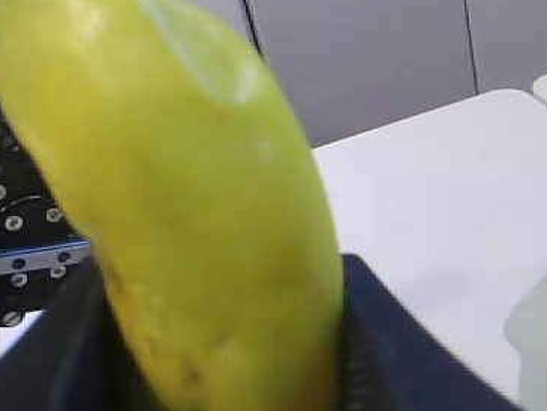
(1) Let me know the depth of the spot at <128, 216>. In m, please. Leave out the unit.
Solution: 0.090
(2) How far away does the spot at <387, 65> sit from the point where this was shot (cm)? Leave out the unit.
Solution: 142.6
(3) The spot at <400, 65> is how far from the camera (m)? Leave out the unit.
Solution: 1.436
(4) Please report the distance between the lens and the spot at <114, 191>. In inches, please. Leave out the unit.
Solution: 3.5
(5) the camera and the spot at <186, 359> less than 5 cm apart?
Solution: No.
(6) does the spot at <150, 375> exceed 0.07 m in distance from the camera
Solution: Yes.
